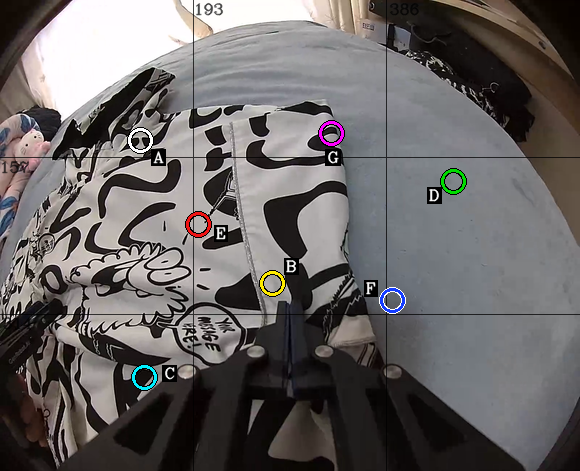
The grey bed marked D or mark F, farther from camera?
grey bed marked D

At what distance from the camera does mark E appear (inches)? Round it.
6

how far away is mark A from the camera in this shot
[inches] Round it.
9

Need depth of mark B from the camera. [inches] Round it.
5

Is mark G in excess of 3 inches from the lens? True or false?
true

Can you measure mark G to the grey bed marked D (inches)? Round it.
5

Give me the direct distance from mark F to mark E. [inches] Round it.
5

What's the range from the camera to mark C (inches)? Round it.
4

